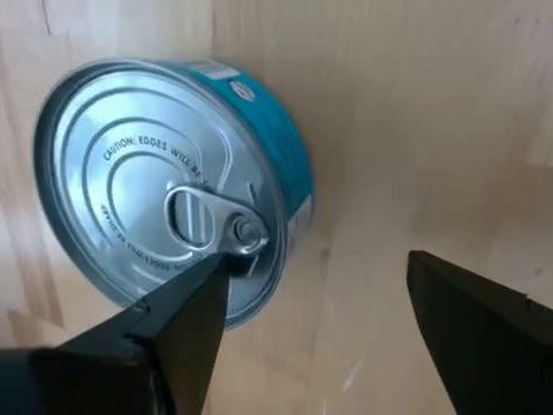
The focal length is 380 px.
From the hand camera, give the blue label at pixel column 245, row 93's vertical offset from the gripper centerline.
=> Up 4.9 cm
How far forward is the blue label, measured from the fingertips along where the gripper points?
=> 0.9 cm
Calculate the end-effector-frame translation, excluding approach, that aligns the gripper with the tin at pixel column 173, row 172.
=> Left 3.9 cm / up 2.9 cm
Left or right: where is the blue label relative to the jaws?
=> Left
